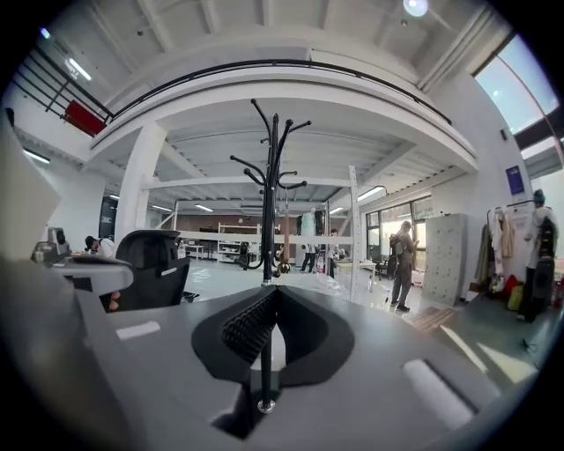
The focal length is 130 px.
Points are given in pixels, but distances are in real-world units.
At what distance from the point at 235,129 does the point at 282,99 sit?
968mm

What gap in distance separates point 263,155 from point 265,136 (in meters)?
0.517

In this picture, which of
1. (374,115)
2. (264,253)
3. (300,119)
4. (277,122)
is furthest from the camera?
(300,119)

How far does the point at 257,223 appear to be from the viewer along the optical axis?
4943mm

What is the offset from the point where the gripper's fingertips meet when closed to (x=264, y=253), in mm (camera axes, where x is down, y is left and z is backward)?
(65, 54, -373)

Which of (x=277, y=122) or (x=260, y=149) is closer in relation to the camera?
(x=277, y=122)

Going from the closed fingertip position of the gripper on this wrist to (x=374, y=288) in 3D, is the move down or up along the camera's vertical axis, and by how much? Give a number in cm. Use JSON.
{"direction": "down", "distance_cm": 180.6}

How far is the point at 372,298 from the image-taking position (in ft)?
8.226

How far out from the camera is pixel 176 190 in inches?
43.42

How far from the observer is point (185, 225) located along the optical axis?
4940 millimetres

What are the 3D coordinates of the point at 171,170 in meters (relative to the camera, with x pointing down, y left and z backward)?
(-1.186, 2.565, -2.481)

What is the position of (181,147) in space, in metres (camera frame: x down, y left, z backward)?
(-1.292, 1.755, -1.834)

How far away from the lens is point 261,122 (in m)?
1.511

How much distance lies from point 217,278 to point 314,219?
1086 mm

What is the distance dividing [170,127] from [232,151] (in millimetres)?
1126

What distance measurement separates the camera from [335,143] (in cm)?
182.0

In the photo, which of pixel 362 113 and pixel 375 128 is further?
pixel 375 128

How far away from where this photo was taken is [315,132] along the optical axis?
1.642 metres

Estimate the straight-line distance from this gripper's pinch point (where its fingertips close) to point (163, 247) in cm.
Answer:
52.2

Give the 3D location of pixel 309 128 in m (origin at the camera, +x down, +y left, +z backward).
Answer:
(-1.260, -0.383, -1.571)

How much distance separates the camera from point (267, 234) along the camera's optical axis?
48.5 cm

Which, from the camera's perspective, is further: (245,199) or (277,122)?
(245,199)

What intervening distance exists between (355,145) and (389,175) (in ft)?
5.053

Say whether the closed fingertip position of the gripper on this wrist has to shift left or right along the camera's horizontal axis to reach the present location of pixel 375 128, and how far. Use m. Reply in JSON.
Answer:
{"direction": "right", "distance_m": 1.046}

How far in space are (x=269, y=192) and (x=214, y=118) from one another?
131.6 centimetres

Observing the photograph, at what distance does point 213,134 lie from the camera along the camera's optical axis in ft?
5.447

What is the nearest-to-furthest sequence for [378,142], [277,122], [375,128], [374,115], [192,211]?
[277,122] → [374,115] → [375,128] → [378,142] → [192,211]
